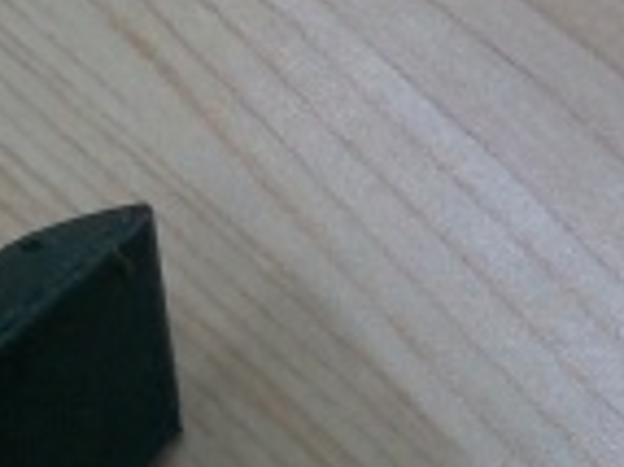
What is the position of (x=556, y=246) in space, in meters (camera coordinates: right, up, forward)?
(0.026, -0.002, 0.101)

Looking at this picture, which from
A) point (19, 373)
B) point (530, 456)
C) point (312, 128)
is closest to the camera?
point (19, 373)

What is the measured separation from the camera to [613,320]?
0.096m

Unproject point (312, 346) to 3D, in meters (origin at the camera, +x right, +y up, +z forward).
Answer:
(0.000, -0.012, 0.103)

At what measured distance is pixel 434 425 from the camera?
9.6 centimetres

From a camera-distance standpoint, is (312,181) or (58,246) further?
(312,181)

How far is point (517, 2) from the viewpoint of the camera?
11.5cm

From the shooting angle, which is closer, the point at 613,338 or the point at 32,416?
the point at 32,416

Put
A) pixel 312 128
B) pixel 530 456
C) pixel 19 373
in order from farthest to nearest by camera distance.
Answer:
pixel 312 128 > pixel 530 456 > pixel 19 373

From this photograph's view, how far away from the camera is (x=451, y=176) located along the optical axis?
0.107 meters

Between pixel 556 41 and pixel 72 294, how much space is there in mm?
65

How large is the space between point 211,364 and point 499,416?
0.100ft

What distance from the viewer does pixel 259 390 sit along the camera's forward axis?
0.102 m

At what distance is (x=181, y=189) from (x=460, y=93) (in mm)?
34

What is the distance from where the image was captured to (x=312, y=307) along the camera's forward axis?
0.344 ft

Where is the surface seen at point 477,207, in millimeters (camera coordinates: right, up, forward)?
(18, 3, 105)

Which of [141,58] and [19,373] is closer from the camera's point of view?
[19,373]

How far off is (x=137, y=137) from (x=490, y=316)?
0.155ft

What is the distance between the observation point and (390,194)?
108 millimetres

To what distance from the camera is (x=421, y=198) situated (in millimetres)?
107

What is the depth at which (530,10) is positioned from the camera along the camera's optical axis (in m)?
0.114

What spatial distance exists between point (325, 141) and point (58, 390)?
0.160ft
